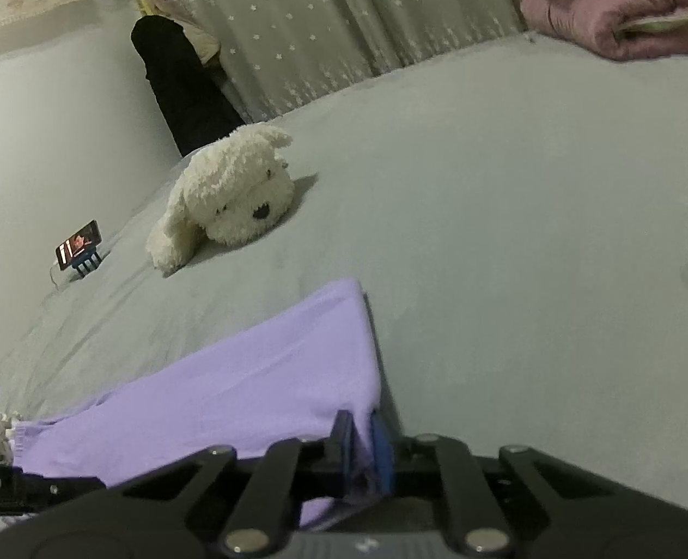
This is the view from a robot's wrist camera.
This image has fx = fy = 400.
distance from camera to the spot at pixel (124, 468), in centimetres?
The spot at pixel (124, 468) sits about 20.3 cm away.

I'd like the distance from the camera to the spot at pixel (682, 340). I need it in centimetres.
Around 13.1 cm.

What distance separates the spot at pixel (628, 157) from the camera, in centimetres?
Approximately 26.1 cm.

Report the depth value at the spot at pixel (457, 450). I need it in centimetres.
Roughly 8.8 cm.

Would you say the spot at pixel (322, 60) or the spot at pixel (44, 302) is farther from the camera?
The spot at pixel (322, 60) is further away.

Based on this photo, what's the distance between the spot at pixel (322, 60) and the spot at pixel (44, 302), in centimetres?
Looks like 192.2 cm.

